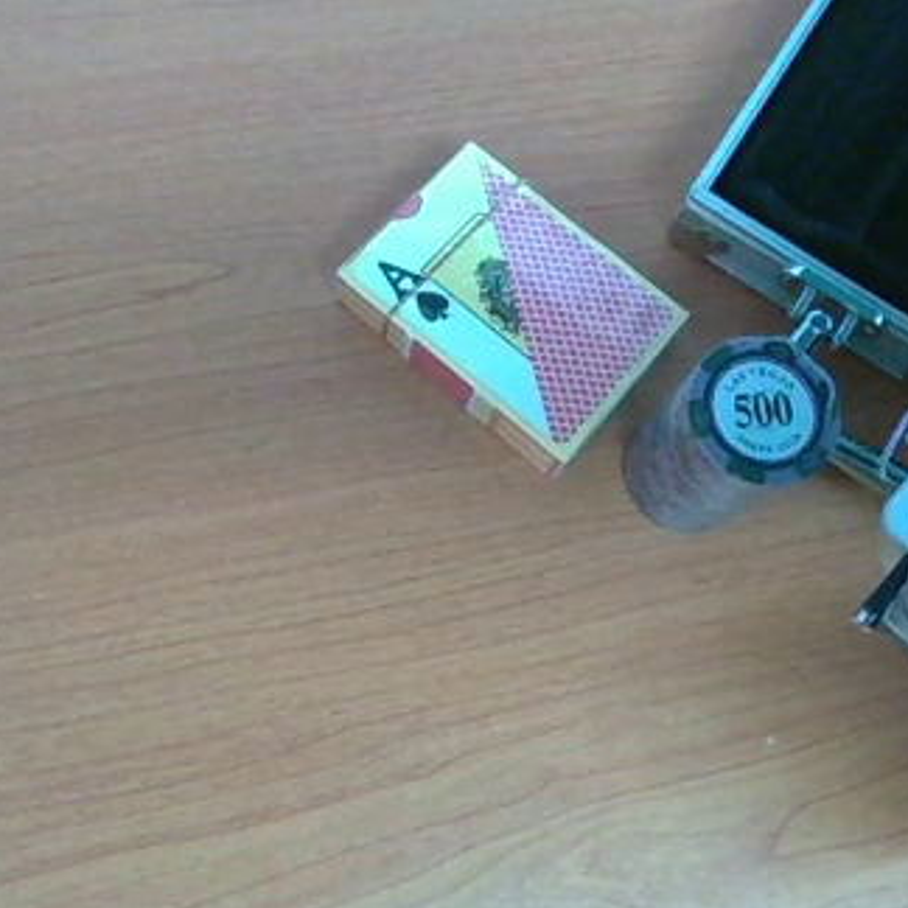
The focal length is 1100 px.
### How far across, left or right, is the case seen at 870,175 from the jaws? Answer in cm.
right 14.7

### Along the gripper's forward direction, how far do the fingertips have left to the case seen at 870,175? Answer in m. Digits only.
0.286

